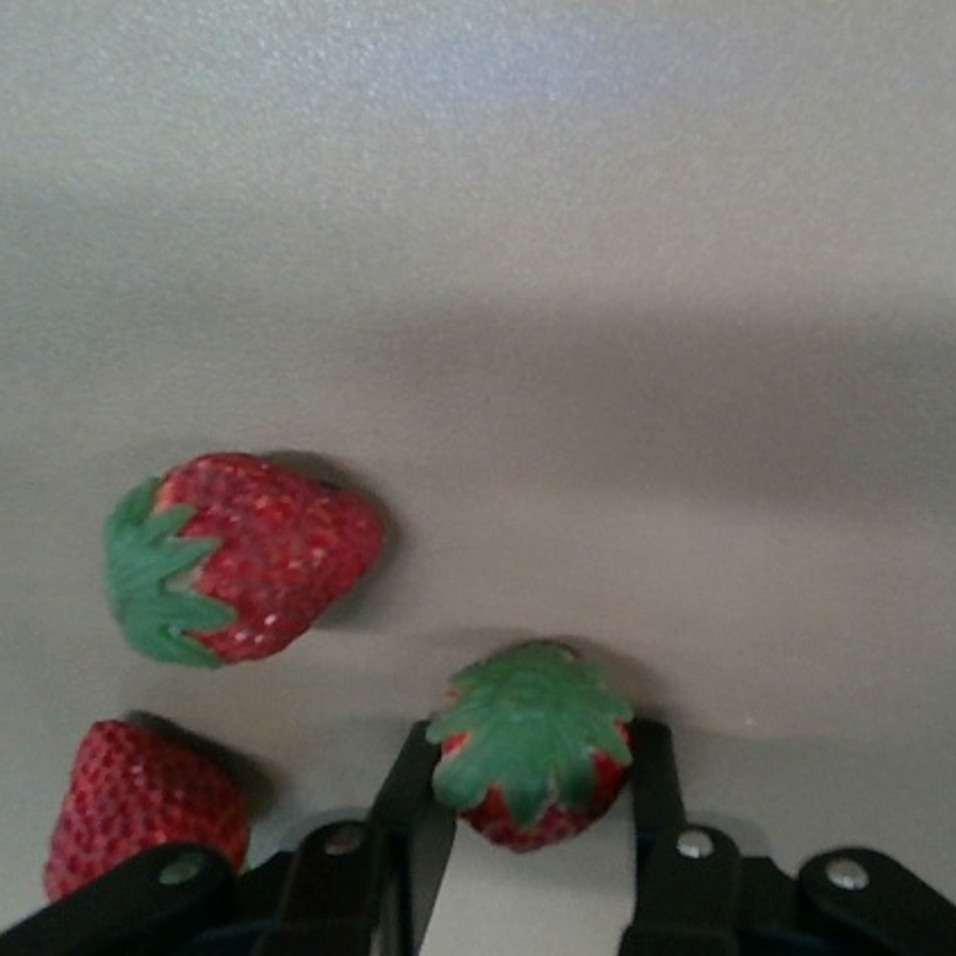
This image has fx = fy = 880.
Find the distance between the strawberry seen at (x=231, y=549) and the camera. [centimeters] 12.4
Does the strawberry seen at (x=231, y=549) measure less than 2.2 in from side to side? Yes
